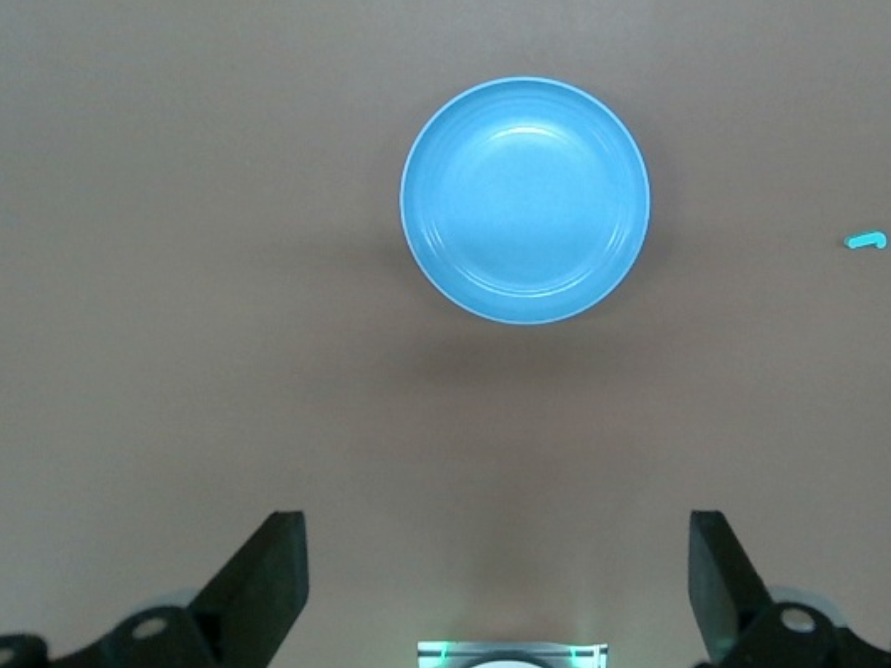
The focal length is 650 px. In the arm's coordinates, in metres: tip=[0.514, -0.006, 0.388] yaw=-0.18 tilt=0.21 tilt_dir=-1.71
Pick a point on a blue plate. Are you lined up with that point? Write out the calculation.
Blue plate: at (526, 195)
Going straight down, the gripper lands at: (521, 213)
Gap right in the picture: about 0.004 m
Gap up in the picture: about 0.015 m
Picture right, in the arm's axes = (cos(yaw), sin(yaw)) = (cos(-0.18), sin(-0.18)) = (0.984, -0.179)
Picture up, in the arm's axes = (-sin(yaw), cos(yaw)) = (0.179, 0.984)
Move = gap right * picture right + gap up * picture up = 0.004 * (0.984, -0.179) + 0.015 * (0.179, 0.984) = (0.007, 0.014) m
New position = tip + move = (0.514, -0.006) + (0.007, 0.014) = (0.521, 0.008) m
Distance to move = sqrt(0.007^2 + 0.014^2) = 0.016 m
Lined up (within 0.02 m)? 0.016 < 0.02, so yes
